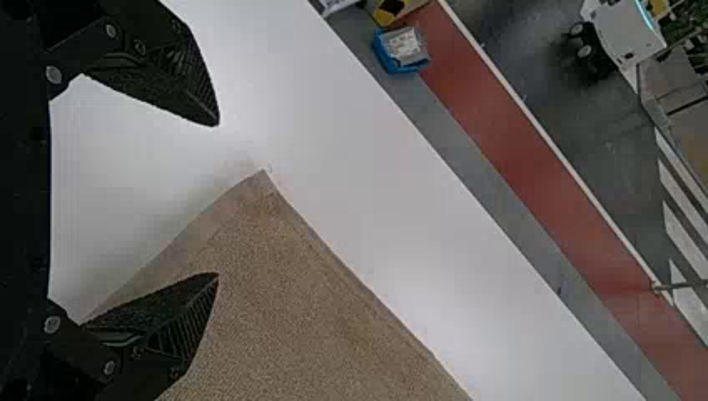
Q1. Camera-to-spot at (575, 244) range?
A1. It's about 231 cm away.

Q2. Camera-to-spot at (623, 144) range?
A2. It's about 385 cm away.

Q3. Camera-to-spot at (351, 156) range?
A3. It's about 33 cm away.

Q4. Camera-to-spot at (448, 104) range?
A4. It's about 206 cm away.

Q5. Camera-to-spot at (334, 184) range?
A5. It's about 31 cm away.

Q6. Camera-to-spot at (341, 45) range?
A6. It's about 39 cm away.

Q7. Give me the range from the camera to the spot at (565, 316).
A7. It's about 44 cm away.

